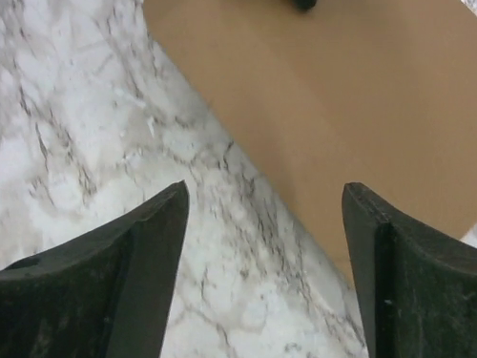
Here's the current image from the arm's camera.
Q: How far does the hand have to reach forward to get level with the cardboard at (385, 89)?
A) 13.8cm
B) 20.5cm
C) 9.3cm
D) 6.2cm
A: A
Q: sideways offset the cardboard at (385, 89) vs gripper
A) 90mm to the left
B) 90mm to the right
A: B
